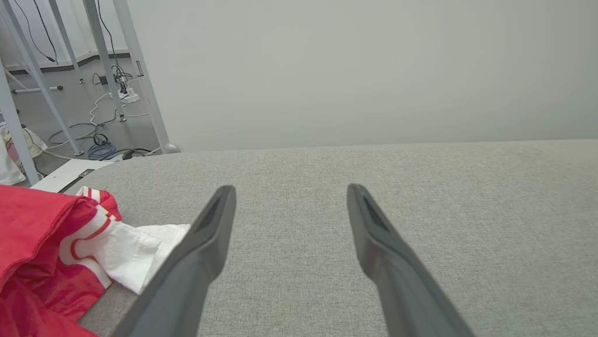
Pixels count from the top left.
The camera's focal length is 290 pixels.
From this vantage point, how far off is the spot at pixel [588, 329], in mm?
214 mm.
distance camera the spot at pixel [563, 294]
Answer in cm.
Looks like 23.6 cm.
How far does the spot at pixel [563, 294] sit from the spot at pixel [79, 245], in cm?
About 41.3 cm, straight-line.
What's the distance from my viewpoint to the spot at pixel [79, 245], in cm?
Its depth is about 23.0 cm.
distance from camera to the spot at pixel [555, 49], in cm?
Estimated at 59.0 cm.
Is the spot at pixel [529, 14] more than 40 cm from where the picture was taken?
Yes
